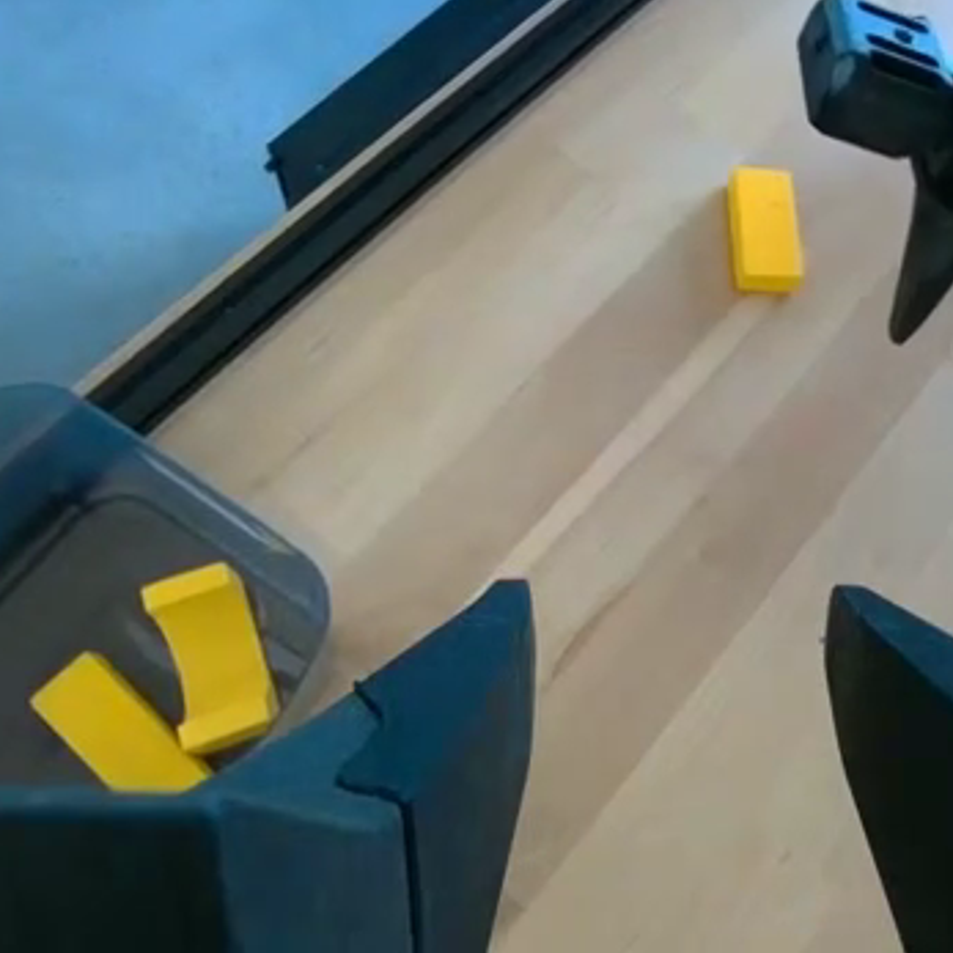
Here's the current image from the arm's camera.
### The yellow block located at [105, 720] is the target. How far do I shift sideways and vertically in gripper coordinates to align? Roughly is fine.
Shift 19 cm left and 13 cm down.

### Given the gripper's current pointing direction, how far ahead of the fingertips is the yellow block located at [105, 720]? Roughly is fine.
Around 17 cm forward.

